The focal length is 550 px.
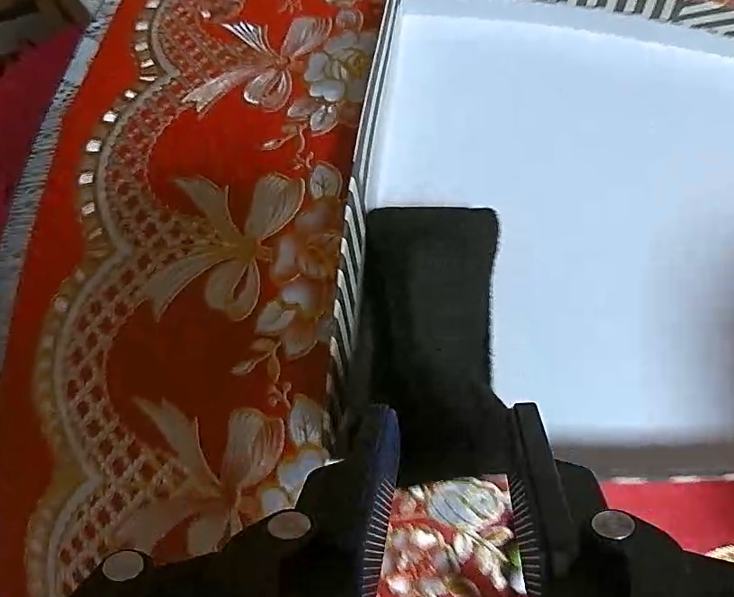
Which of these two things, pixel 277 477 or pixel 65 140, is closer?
pixel 277 477

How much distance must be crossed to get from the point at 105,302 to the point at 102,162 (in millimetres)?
78

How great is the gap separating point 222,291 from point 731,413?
221 millimetres

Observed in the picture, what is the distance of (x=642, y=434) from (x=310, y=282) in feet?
0.482

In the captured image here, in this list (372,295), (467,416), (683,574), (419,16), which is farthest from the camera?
(419,16)

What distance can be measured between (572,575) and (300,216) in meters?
0.194

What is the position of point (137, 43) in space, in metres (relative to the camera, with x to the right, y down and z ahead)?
(-0.143, -0.149, 0.287)

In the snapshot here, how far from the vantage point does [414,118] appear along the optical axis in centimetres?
24.5

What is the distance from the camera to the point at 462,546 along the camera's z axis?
0.189m

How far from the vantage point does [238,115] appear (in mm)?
260

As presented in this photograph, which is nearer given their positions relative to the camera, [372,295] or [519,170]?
[372,295]

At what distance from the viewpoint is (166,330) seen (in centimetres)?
22.9

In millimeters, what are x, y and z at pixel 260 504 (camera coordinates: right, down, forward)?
(-43, 79, 202)

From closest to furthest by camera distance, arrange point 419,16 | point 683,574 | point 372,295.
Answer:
point 683,574
point 372,295
point 419,16

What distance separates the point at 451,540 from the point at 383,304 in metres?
0.092

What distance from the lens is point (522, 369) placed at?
0.670 feet

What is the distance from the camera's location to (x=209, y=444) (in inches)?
8.33

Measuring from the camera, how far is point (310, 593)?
0.238 ft

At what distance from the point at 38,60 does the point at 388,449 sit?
0.983m

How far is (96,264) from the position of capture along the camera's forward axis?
0.798 ft

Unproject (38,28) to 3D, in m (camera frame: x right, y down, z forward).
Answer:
(-0.876, -0.664, 1.109)

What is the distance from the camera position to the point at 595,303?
20.9cm
